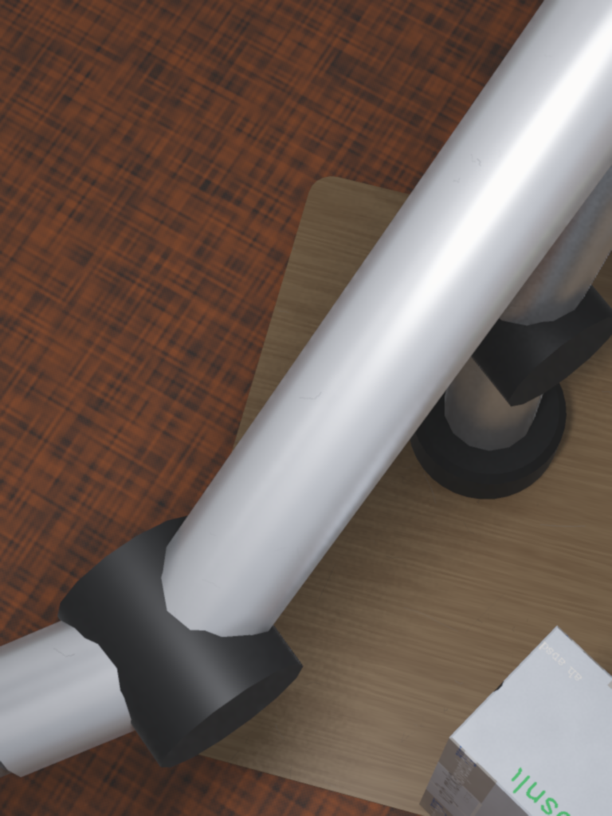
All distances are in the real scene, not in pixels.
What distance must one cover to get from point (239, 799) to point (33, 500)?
0.186 m

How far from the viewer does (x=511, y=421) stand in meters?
0.866

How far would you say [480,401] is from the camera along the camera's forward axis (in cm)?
84.4

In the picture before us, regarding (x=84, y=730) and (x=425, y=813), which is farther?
(x=425, y=813)

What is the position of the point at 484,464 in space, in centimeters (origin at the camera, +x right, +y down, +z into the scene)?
(8.8, 2.8, 90.3)

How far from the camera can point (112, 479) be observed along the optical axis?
3.084 feet

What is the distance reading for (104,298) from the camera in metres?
0.973

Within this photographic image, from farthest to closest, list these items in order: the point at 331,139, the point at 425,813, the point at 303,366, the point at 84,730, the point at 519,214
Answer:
the point at 331,139
the point at 425,813
the point at 84,730
the point at 303,366
the point at 519,214

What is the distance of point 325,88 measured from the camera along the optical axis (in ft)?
3.327

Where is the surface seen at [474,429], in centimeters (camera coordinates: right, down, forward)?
(8.2, 1.1, 88.2)

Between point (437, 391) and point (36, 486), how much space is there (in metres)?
0.406

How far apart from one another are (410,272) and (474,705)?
0.395 metres

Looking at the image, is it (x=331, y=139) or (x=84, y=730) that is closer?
(x=84, y=730)

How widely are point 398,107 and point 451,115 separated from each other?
0.098ft

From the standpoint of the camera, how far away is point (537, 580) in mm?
920

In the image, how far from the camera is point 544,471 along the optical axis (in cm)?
93.2

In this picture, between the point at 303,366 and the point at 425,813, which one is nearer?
the point at 303,366

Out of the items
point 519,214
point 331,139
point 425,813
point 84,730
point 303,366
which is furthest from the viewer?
point 331,139

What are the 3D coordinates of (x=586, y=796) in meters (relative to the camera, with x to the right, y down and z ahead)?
(0.105, 0.145, 0.681)

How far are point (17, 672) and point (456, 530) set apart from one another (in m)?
0.353

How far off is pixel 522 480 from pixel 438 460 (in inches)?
1.70

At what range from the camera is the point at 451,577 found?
920mm

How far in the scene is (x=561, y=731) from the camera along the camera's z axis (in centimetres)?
68.9
